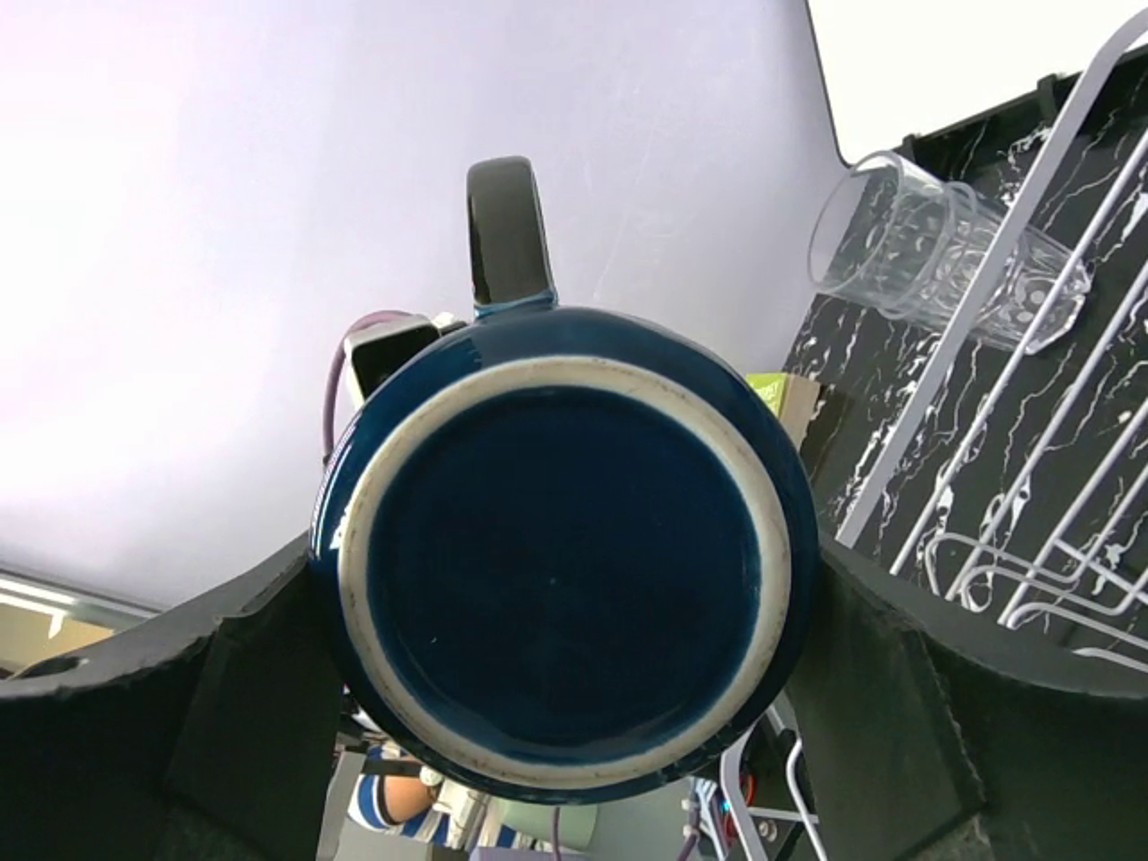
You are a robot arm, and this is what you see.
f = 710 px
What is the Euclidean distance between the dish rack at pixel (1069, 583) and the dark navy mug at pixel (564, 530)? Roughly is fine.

350 millimetres

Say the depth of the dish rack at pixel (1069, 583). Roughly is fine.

348 millimetres

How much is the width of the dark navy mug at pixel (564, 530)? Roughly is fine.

78 millimetres

